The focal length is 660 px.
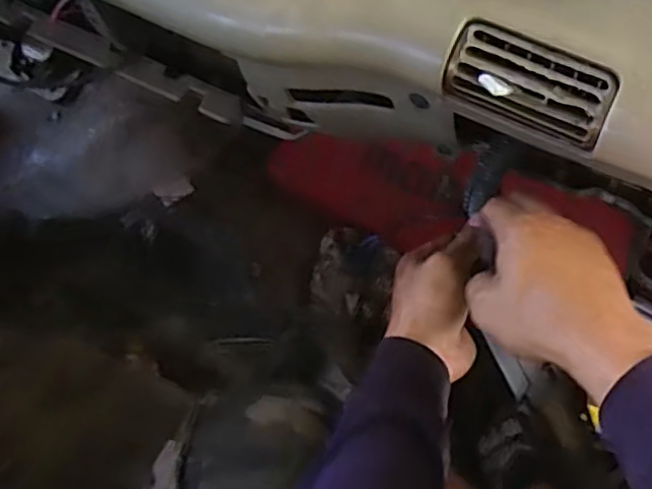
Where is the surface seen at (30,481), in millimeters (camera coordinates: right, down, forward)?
(-219, 178, 606)

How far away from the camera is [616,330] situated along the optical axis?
0.351 metres

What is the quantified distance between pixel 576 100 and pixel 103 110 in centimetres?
90.3

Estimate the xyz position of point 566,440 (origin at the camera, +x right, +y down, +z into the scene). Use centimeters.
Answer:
(20.0, 16.1, 53.9)

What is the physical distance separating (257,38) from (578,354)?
0.287m

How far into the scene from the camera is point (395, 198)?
92.7 centimetres

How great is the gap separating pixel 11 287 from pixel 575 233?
617 mm

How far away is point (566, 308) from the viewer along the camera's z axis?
36.9 cm

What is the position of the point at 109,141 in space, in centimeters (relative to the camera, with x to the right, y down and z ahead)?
(-32.7, -16.8, 111.1)

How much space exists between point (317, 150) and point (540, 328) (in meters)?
0.586

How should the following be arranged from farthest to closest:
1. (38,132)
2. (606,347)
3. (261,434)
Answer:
(38,132), (261,434), (606,347)

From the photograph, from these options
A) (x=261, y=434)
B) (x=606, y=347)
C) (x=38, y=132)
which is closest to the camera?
(x=606, y=347)

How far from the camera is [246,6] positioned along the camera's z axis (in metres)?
0.425

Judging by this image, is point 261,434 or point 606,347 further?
point 261,434

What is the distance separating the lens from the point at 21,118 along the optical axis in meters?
1.152

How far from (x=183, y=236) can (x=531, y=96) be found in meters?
0.678

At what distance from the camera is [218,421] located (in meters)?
0.496

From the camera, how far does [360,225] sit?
979 millimetres

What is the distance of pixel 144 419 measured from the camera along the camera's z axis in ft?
2.252

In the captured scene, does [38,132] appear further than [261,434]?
Yes

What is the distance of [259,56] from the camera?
468 mm

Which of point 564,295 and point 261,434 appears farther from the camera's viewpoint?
point 261,434

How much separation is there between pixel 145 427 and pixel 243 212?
1.252ft
